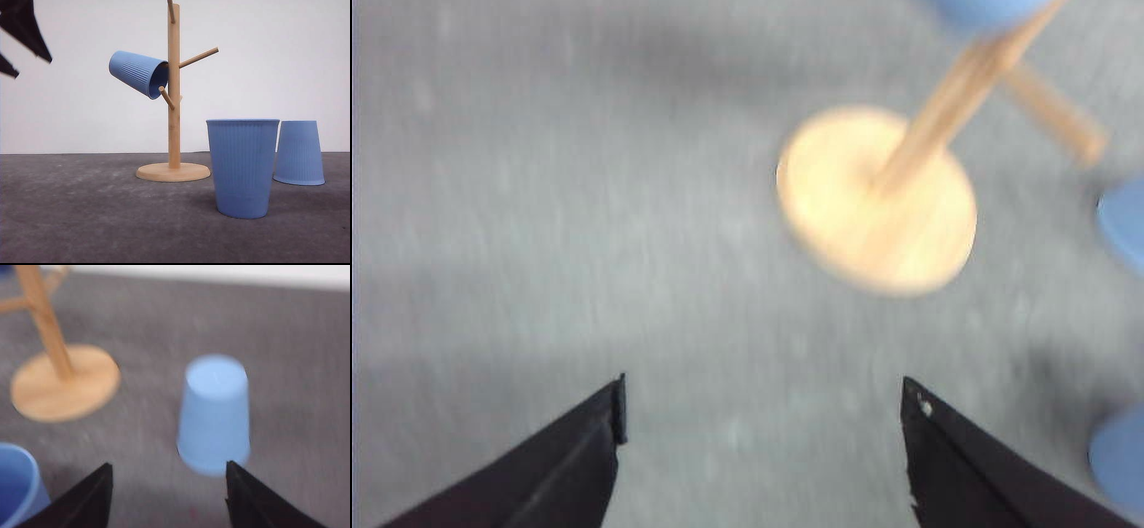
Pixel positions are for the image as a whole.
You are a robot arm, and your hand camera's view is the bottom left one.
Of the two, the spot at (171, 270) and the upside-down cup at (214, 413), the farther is the spot at (171, 270).
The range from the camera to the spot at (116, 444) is 390 mm.
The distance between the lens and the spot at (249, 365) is 478 mm.
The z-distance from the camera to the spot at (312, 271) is 644 mm.
